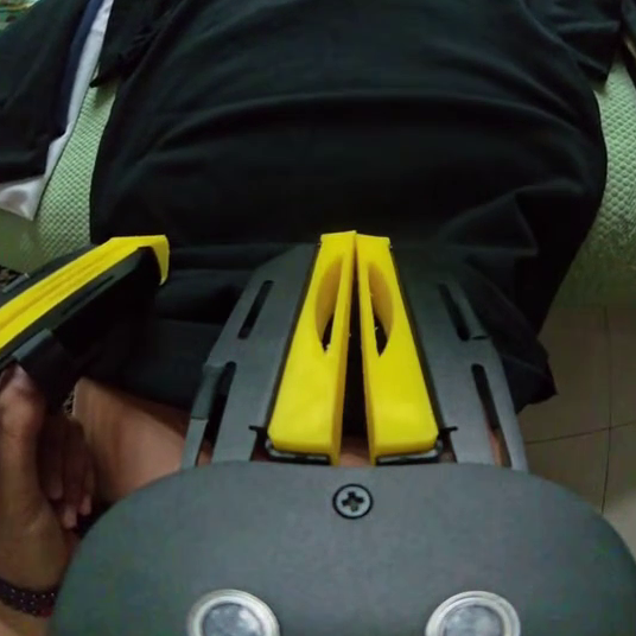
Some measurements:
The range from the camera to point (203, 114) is 233 mm.
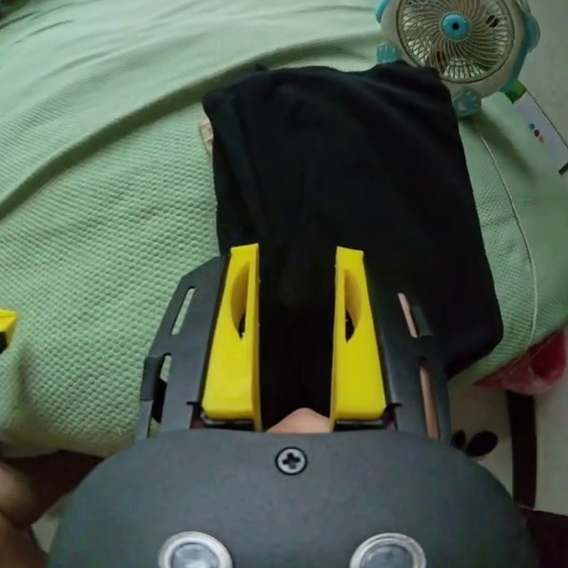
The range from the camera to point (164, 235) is 227 mm.
